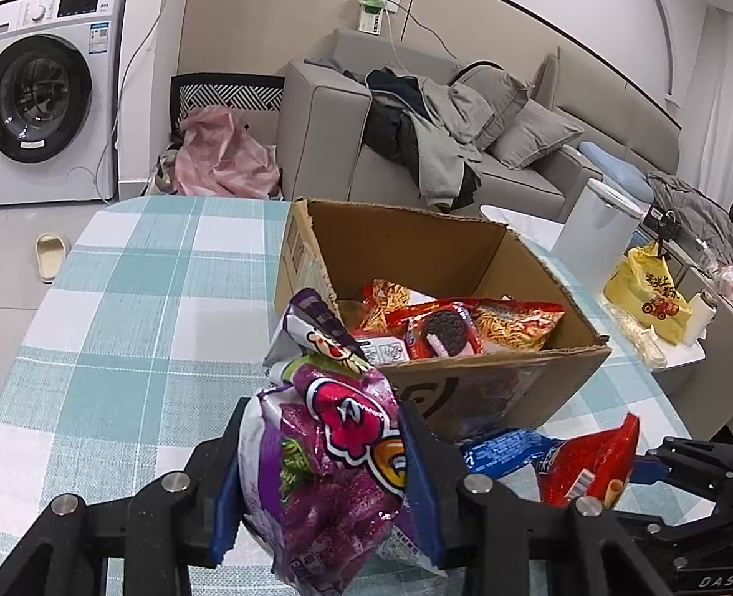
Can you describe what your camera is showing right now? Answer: My black gripper is holding up a purple snack bag in front of an open box of packaged snacks on a checked tablecloth, with a living room behind.
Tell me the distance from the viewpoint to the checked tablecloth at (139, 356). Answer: The camera is 12.2 inches from the checked tablecloth at (139, 356).
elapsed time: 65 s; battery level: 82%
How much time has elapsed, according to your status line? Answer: The elapsed time is 65 seconds.
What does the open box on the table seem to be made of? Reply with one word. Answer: Cardboard
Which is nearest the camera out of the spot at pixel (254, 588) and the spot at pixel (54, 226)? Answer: The closer one is the spot at pixel (254, 588).
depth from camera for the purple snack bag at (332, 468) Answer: I'd say 3.7 inches.
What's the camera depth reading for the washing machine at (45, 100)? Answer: The depth is 44.0 inches.
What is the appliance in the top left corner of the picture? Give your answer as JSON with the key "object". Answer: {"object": "washing machine"}
